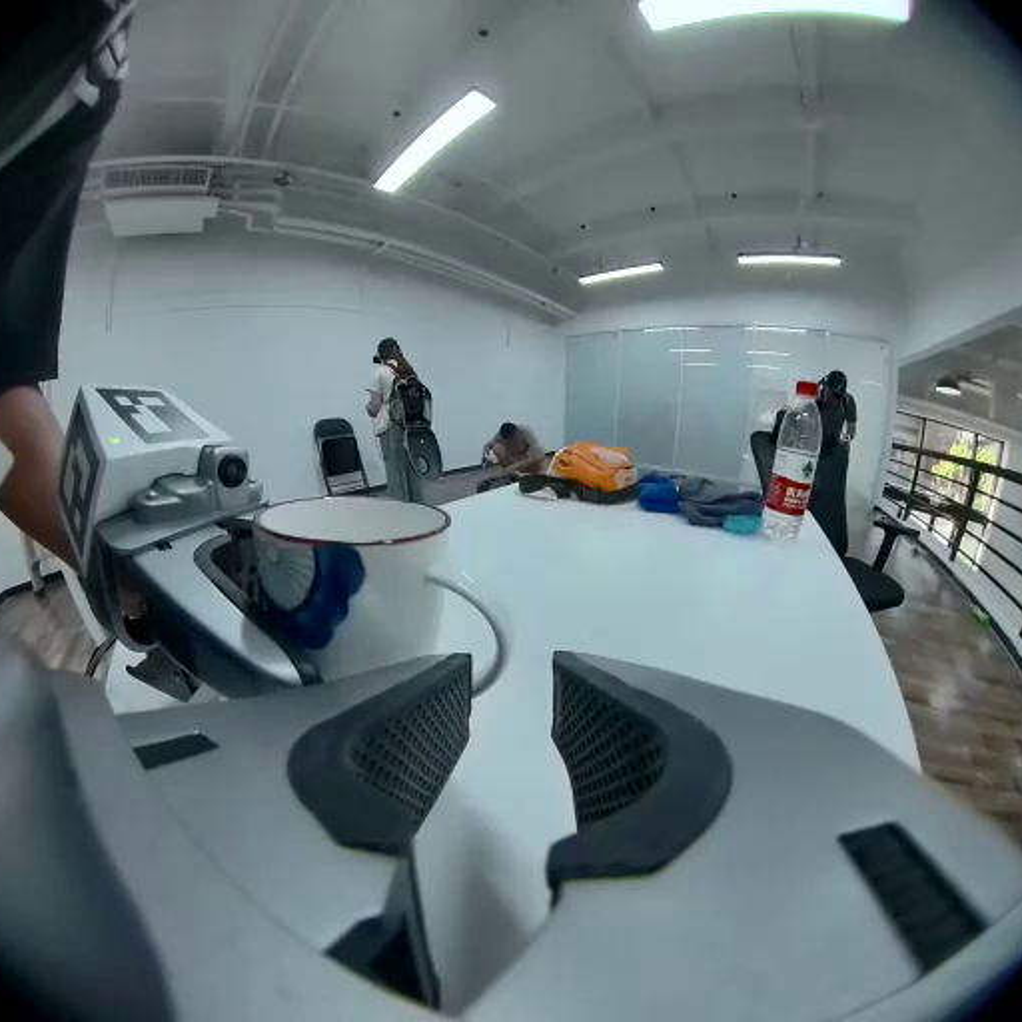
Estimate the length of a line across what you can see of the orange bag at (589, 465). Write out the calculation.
Real size ≈ 16.1 cm
Opposite edges: (553, 460), (635, 473)
Size in pixels = √((635 - 553)² + (473 - 460)²) = 83 px
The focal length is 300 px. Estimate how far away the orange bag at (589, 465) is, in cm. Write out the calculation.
Distance = focal length · real size / size in pixels = 300 · 16.1 / 83 = 58.2 cm
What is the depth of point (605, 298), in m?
4.615
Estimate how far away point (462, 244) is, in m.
3.221
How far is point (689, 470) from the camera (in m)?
4.376
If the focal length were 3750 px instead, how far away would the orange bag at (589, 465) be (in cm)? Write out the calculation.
Distance = focal length · real size / size in pixels = 3750 · 16.1 / 83 = 727.4 cm
